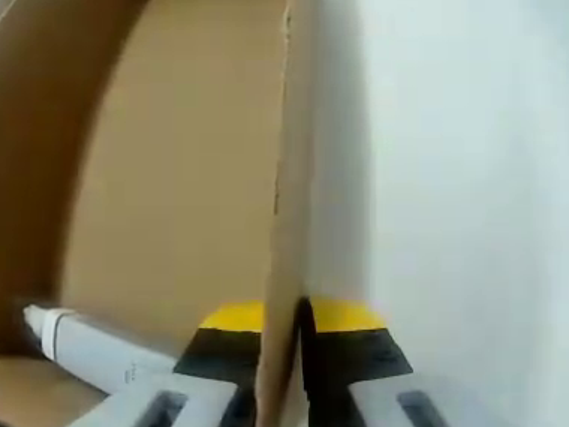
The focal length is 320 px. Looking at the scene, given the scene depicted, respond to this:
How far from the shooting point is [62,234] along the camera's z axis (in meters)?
0.154

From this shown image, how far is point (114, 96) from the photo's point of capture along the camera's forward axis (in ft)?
0.566

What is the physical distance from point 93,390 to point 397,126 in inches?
7.39

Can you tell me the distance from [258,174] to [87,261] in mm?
107

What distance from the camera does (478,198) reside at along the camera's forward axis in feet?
0.430

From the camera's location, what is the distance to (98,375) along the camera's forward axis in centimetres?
10.5

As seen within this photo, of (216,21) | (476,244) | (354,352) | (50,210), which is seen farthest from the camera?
(216,21)

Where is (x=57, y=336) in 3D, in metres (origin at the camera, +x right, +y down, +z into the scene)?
(-0.103, 0.062, 0.111)

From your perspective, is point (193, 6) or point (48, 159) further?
point (193, 6)

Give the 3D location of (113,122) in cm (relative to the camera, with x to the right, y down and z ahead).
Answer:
(-10.5, -5.2, 16.8)

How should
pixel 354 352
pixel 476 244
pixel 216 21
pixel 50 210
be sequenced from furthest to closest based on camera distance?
1. pixel 216 21
2. pixel 50 210
3. pixel 476 244
4. pixel 354 352

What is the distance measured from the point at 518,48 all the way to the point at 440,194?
0.121 meters

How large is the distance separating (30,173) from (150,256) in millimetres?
85

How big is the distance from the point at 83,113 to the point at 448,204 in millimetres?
216

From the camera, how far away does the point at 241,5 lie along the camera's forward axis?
0.176m

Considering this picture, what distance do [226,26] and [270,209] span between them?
12.2 cm

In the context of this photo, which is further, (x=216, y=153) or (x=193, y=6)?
(x=193, y=6)

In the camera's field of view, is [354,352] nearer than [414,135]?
Yes

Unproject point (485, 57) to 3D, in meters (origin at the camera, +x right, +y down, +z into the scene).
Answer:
(0.122, -0.087, 0.144)

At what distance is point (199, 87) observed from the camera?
0.163 meters

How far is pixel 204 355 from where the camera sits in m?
0.076

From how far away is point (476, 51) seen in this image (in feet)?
0.479

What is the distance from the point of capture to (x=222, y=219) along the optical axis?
5.69 inches
